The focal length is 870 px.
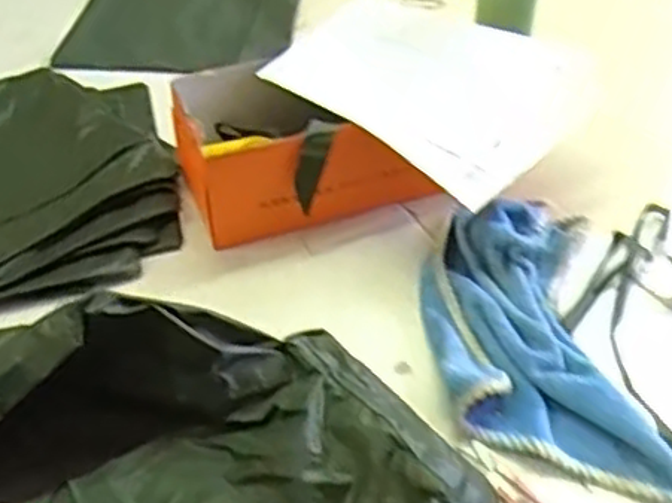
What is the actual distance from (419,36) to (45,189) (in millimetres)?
426

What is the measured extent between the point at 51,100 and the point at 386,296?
544mm

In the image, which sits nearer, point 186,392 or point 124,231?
point 186,392

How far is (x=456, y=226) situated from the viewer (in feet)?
2.85

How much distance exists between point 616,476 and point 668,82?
2.021 feet

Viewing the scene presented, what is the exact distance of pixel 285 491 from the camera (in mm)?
634

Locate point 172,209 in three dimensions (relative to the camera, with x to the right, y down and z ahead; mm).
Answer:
(-173, -45, 904)

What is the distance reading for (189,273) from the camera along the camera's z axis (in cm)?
86.7

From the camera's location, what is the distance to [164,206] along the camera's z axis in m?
0.90

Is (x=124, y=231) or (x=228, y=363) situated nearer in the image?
(x=228, y=363)

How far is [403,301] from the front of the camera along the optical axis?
0.81 metres

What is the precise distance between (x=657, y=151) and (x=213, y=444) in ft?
1.93

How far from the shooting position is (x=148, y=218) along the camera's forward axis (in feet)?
2.91

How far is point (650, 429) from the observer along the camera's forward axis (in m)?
0.67

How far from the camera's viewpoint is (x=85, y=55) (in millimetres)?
1173

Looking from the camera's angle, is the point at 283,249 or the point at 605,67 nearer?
the point at 283,249

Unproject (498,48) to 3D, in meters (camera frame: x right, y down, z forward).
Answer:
(0.158, -0.199, 0.856)

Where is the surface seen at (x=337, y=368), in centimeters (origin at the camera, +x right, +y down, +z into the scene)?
(0.1, 9.2, 68.3)

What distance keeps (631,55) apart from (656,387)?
62.4cm

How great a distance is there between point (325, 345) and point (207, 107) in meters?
0.35

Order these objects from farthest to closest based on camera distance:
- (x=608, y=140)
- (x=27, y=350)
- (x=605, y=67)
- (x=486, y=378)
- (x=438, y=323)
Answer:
(x=605, y=67)
(x=608, y=140)
(x=438, y=323)
(x=486, y=378)
(x=27, y=350)

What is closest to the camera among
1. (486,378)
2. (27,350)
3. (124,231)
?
(27,350)

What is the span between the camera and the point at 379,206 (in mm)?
914
